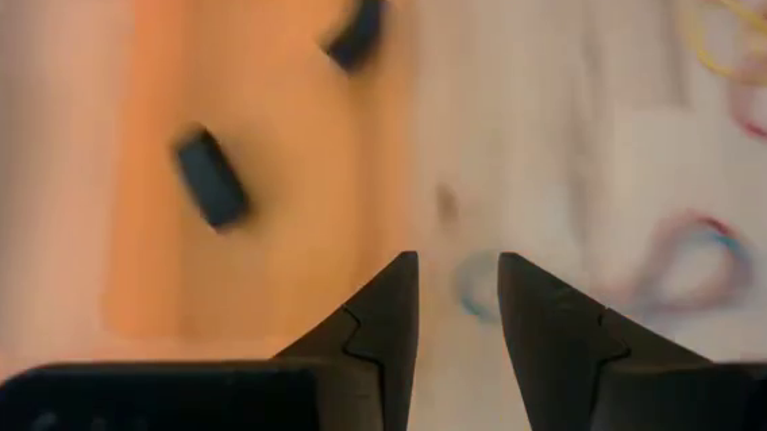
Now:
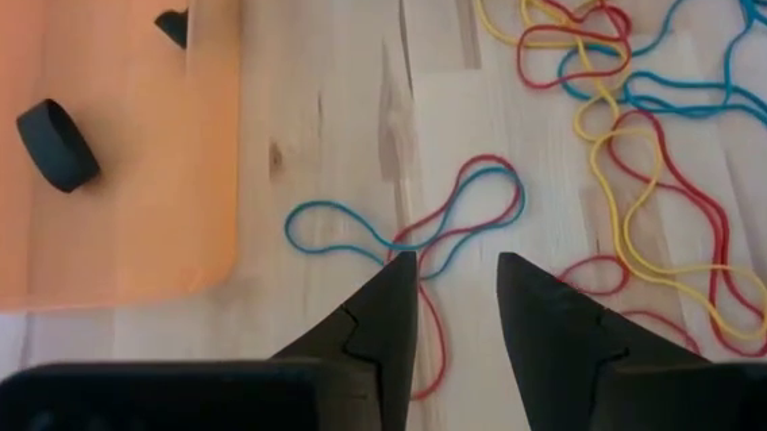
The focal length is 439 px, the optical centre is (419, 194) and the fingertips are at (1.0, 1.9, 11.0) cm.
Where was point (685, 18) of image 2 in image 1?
out of view
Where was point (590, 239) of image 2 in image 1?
out of view
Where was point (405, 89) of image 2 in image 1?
[597, 128]
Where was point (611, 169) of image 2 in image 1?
out of view
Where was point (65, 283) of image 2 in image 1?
[219, 328]
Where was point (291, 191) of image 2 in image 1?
[464, 241]
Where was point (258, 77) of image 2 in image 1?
[423, 103]
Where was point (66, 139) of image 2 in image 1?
[220, 172]
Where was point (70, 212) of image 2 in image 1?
[222, 250]
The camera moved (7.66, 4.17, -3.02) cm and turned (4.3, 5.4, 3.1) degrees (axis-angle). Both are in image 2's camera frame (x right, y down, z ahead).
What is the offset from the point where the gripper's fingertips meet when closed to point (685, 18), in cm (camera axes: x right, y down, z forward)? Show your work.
Same point in image 1: out of view, so can't triangulate
Estimated depth ≈ 26.8 cm
Right of the camera ≈ 16.4 cm
Down from the camera ≈ -10.9 cm
From the fingertips = (right, down, depth) − fingertips = (16.4, -10.9, 26.8) − (1.0, 1.9, 11.0) = (15.4, -12.8, 15.8) cm
Between the fingers? no
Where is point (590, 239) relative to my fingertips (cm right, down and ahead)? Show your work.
Same point in image 1: out of view, so can't triangulate
Estimated depth ≈ 24.0 cm
Right of the camera = (x − centre x) × depth / focal length = (590 − 419) × 24.0 / 439 = 9.3 cm
Down from the camera = (y − centre y) × depth / focal length = (239 − 194) × 24.0 / 439 = 2.5 cm
From the fingertips = (right, down, depth) − fingertips = (9.3, 2.5, 24.0) − (1.0, 1.9, 11.0) = (8.3, 0.6, 13.0) cm
Between the fingers? no
